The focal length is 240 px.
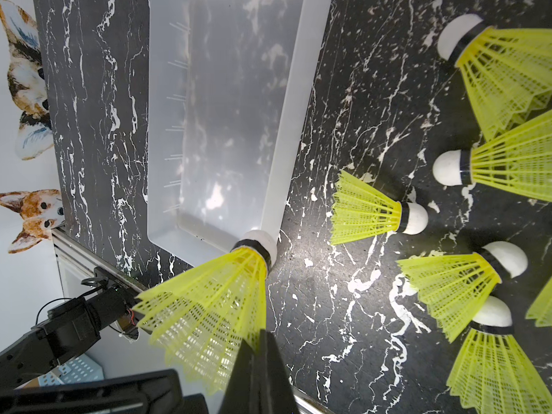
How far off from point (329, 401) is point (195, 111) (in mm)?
399

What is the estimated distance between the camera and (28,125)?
0.517m

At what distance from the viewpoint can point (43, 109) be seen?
533 millimetres

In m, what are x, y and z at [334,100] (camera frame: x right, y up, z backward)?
(0.055, 0.097, -0.236)

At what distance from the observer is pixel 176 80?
0.283 m

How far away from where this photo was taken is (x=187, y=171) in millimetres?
338

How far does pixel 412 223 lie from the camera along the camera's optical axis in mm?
209

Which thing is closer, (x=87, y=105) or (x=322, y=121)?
(x=322, y=121)

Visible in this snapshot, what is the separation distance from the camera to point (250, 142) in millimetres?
284

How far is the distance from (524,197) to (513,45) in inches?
4.13

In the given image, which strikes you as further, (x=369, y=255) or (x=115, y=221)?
(x=115, y=221)

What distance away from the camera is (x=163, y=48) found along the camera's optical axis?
25.3cm

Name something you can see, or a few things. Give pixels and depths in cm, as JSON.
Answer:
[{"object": "desk", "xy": [353, 288], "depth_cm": 27.0}, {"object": "storage box", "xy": [235, 104], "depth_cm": 28.1}]

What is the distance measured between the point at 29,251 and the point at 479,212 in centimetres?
90.4

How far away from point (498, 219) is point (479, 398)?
5.26 inches

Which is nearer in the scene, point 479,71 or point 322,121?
point 479,71

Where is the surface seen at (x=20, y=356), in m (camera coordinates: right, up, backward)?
(-0.366, -0.199, -0.313)

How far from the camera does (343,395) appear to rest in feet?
1.007
